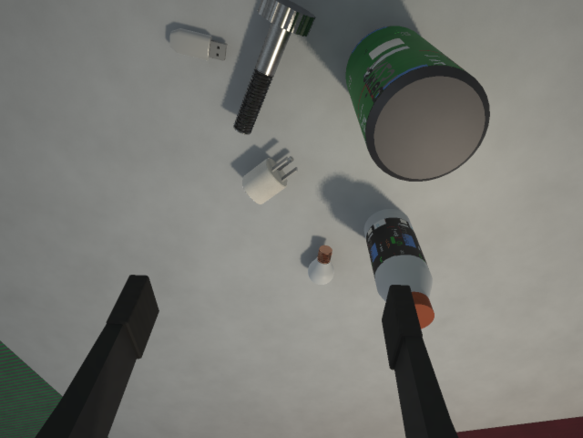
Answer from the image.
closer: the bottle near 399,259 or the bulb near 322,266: bottle
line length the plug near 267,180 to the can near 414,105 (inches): 6
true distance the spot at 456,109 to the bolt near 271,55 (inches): 5
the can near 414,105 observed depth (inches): 8
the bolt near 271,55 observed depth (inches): 11
